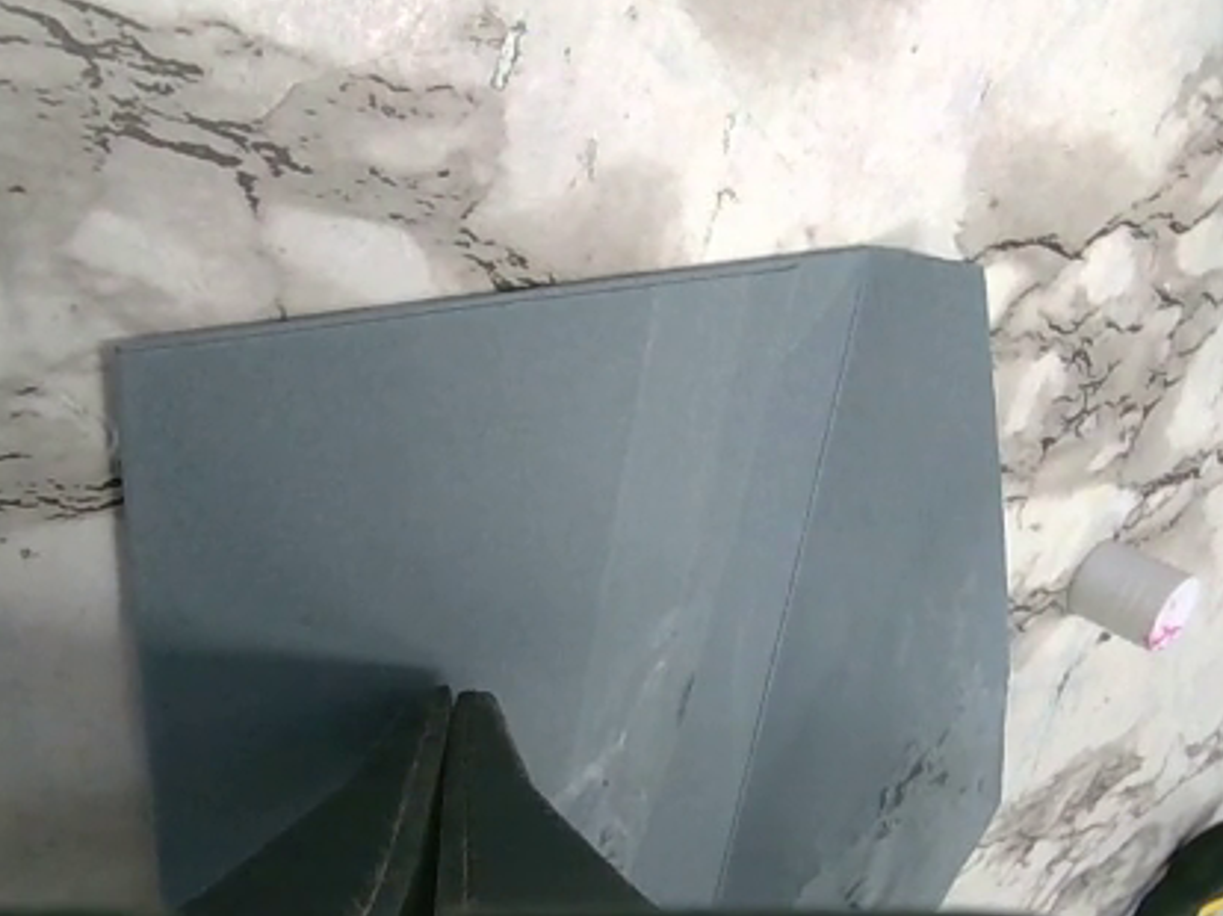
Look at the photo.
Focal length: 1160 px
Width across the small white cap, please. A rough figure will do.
26 mm.
